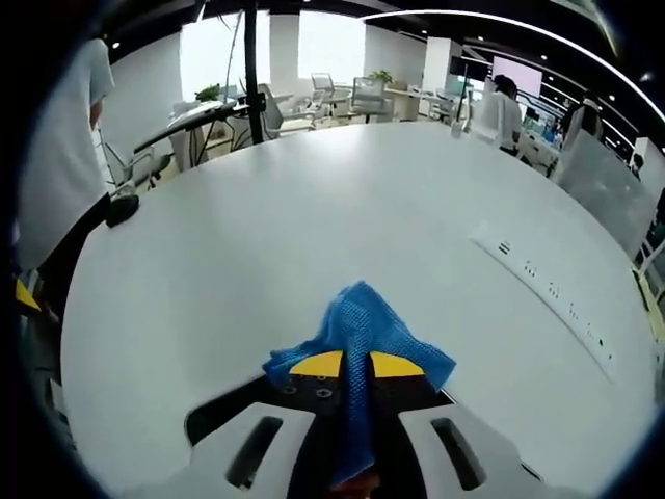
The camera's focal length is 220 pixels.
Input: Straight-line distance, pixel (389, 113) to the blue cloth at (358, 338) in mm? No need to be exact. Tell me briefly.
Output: Approximately 3427 mm.
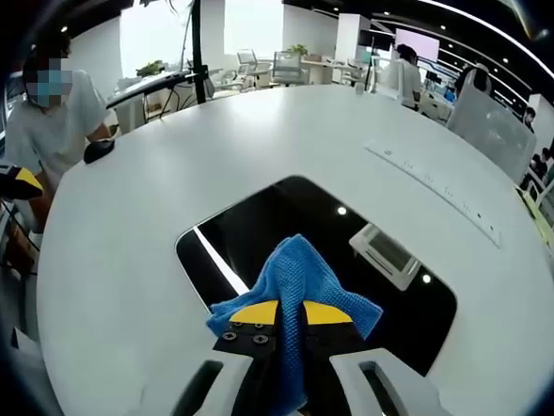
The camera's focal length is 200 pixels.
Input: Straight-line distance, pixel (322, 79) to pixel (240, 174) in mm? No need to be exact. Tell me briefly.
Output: Approximately 4346 mm.
